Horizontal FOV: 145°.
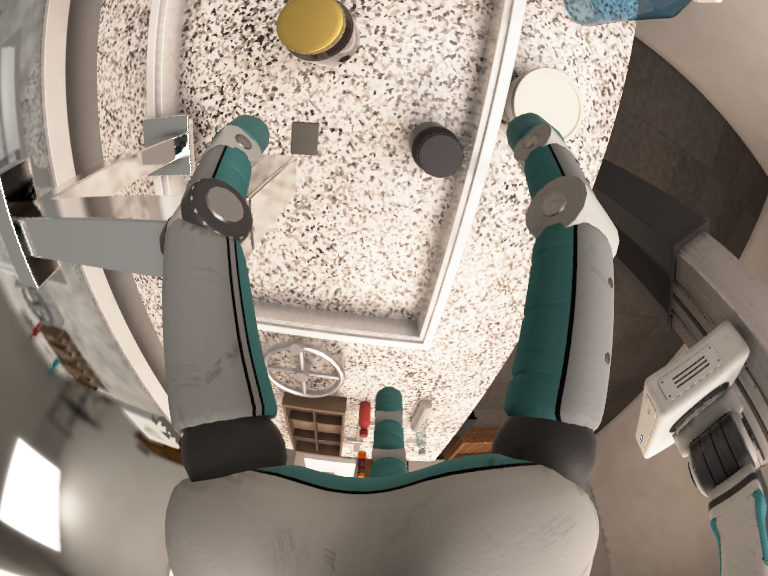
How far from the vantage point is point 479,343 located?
1.853ft

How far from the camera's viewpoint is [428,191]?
1.273ft

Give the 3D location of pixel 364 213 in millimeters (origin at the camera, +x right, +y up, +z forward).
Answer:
(-27, 102, 409)

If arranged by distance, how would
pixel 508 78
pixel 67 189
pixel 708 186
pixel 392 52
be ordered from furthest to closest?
pixel 708 186
pixel 392 52
pixel 508 78
pixel 67 189

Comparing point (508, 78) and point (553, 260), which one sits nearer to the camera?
point (553, 260)

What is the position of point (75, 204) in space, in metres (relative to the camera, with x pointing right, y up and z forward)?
(-0.177, 0.048, 0.105)

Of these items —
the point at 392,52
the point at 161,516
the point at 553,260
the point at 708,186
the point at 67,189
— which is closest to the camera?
the point at 553,260

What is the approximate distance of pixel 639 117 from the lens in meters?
0.951

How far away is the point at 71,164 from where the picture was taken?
11.94 inches

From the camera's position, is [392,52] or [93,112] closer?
[392,52]

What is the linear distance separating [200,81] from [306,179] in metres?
0.211

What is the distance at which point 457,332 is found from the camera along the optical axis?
54.6 centimetres

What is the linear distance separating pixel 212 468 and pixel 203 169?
67mm

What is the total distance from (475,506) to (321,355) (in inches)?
20.82

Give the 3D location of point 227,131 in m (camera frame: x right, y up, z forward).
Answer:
(-0.047, 0.047, 0.074)

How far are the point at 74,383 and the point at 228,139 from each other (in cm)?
69.4

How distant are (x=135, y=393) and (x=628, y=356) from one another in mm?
3192

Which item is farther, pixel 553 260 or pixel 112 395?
pixel 112 395

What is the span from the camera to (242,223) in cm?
6.2

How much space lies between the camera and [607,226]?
53 millimetres

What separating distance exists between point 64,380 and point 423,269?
72.9 cm

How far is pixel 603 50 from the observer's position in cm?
24.1

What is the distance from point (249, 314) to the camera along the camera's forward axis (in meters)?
0.052
